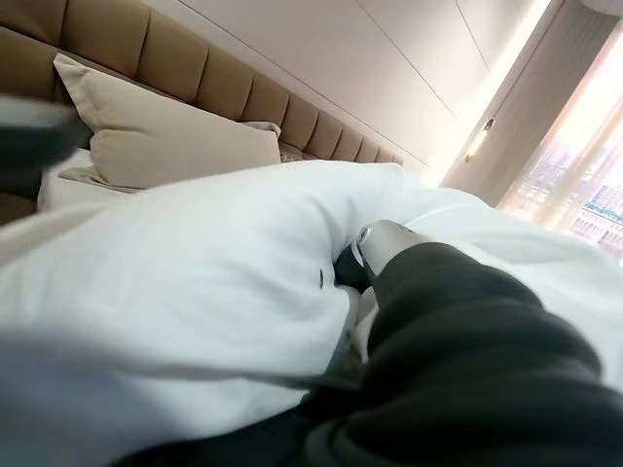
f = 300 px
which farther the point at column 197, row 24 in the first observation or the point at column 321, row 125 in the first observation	point at column 321, row 125 in the first observation
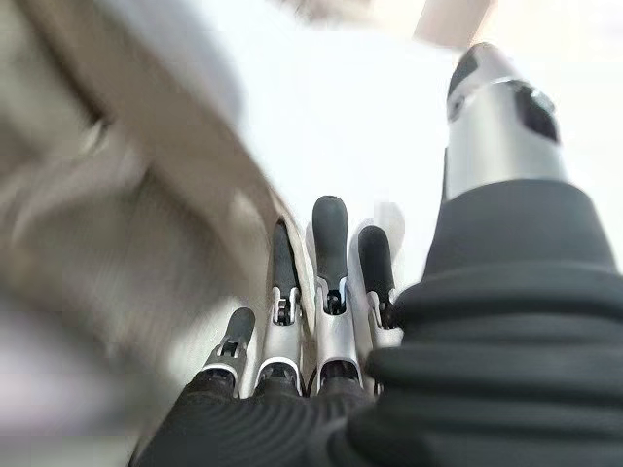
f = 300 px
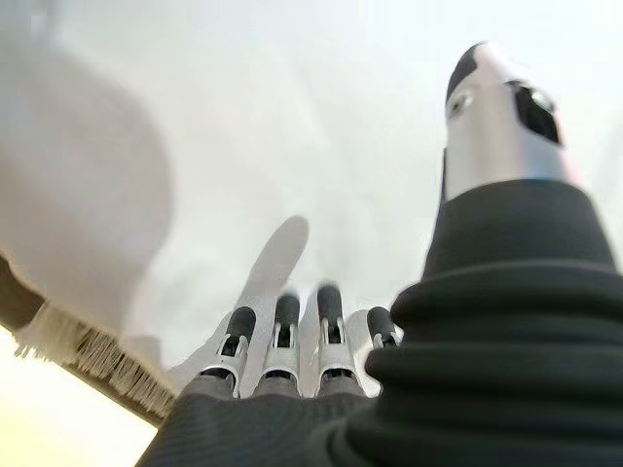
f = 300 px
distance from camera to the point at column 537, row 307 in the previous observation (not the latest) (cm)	5
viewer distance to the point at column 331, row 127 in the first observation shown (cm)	147
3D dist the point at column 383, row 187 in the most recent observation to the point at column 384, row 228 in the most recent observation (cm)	2
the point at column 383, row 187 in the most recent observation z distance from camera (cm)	16
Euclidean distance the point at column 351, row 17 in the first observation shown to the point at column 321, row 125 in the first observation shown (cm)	53
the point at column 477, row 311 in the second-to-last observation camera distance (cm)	5
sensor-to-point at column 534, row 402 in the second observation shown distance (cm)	4
